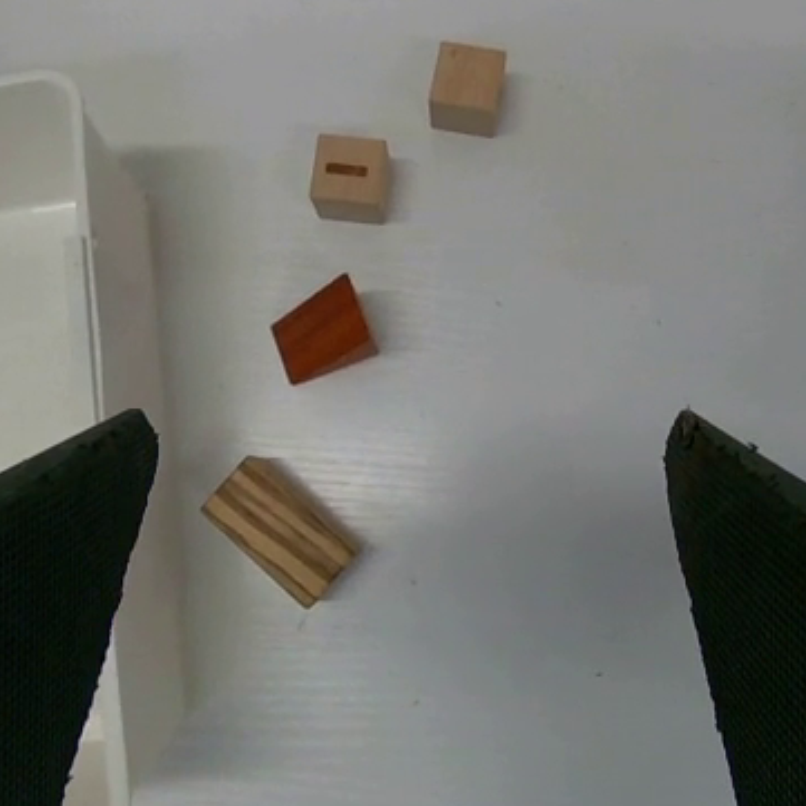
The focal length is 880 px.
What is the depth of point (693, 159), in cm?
40.7
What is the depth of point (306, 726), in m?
0.36
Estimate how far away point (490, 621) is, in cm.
36.9
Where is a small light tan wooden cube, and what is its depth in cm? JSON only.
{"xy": [347, 175], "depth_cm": 37.8}
